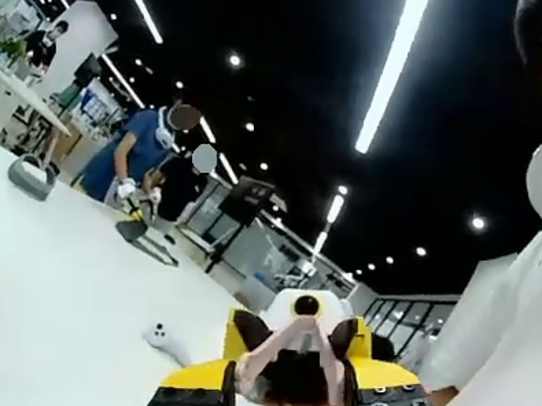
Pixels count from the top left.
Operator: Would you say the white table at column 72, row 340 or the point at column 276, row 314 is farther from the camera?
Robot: It would be the white table at column 72, row 340.
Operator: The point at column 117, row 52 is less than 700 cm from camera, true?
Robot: Yes.
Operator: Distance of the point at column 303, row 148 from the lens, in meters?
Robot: Depth: 4.447 m.
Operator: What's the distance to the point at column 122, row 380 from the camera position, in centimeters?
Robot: Estimated at 36.8 cm.
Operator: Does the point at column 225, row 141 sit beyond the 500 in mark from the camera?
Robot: No.
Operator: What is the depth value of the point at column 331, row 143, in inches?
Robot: Around 151.9 in.
